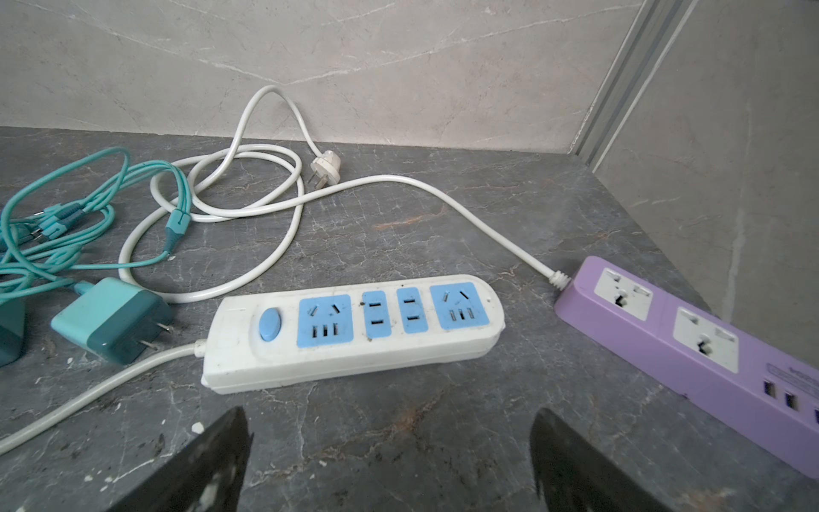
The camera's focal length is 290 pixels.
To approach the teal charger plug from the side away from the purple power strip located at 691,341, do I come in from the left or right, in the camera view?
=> Left.
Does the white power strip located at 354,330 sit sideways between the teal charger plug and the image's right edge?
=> Yes.
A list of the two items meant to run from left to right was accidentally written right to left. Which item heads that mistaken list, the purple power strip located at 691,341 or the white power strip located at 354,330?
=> The purple power strip.
